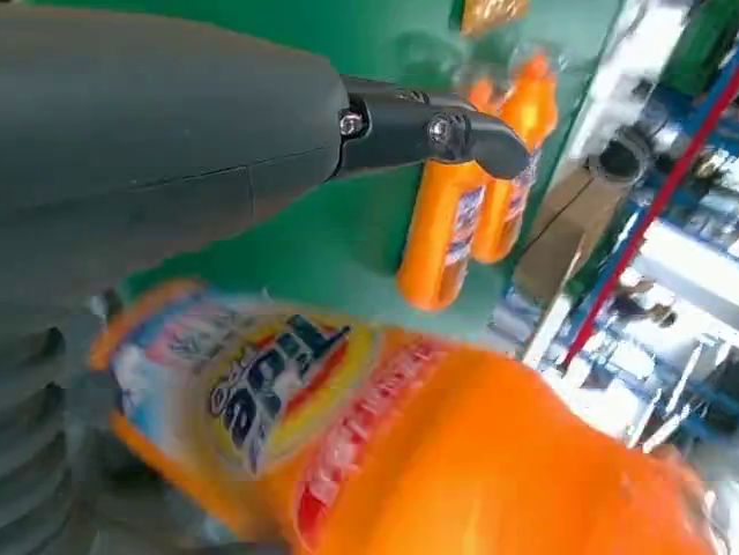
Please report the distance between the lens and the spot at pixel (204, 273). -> ~38.1 centimetres
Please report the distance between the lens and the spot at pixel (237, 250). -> ~39.3 centimetres
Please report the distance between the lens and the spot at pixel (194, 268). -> ~37.1 centimetres
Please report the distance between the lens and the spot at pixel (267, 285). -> ~45.1 centimetres
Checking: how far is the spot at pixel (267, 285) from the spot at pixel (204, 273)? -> ~7.8 centimetres
